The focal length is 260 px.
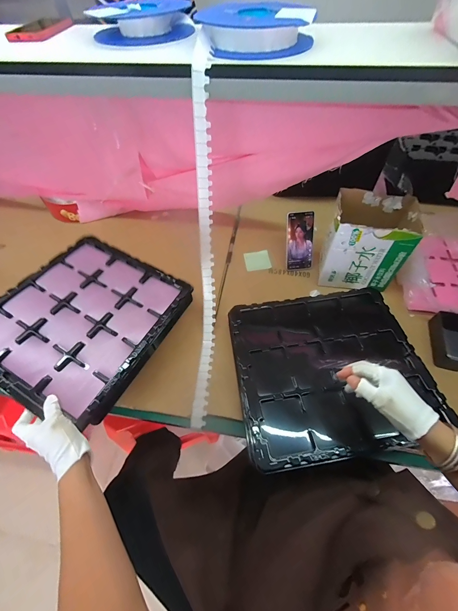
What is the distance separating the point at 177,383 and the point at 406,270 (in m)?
0.693

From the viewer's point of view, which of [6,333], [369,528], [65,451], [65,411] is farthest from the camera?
[6,333]

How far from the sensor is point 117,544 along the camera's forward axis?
0.374 m

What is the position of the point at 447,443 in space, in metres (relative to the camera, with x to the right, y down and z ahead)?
(0.290, 0.182, 0.346)

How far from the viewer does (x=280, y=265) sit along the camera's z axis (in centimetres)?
79.1

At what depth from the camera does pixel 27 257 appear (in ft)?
2.865

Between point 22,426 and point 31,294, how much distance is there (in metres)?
0.288

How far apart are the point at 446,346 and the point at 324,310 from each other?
27.0cm

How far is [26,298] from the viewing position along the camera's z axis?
0.582 metres

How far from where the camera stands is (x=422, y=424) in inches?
13.87

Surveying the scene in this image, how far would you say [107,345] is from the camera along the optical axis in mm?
540

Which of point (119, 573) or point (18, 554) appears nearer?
point (119, 573)

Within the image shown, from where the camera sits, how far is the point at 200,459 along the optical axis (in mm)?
1093

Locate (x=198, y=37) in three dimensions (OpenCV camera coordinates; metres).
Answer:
(-0.049, -0.432, 0.421)

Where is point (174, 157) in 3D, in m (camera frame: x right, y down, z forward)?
(-0.156, -0.422, 0.747)

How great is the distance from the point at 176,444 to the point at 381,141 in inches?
45.19

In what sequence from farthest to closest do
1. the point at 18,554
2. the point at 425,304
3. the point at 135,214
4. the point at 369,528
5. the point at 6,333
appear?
the point at 18,554 → the point at 135,214 → the point at 425,304 → the point at 6,333 → the point at 369,528

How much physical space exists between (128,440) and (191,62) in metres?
1.008

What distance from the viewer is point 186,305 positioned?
0.719 meters

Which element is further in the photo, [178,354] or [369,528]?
[178,354]

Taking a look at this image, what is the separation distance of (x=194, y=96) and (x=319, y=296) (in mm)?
476

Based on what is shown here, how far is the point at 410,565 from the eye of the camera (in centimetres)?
23.1

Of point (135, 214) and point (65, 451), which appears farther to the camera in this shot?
point (135, 214)
